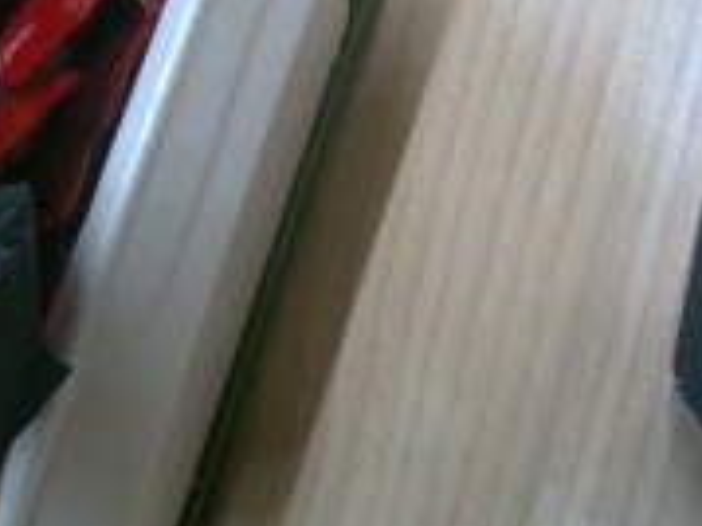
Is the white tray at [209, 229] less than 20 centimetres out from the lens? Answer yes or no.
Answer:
yes
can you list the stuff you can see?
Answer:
a white tray or box with a green strip along its edge, some shiny red items inside it, a light wood-grain surface, and dark gripper fingertips at the sides.
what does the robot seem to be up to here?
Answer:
it's hard to be sure, but the gripper is at the edge of a white container with red items in it, so it may be picking from it or placing something in it.
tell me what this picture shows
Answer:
it's a blurry close-up of the rim of a white container holding red things, sitting on a pale wooden surface, with dark gripper tips poking in from the left and right.
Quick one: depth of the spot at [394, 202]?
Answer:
16.0 centimetres
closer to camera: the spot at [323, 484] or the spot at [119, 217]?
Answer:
the spot at [119, 217]
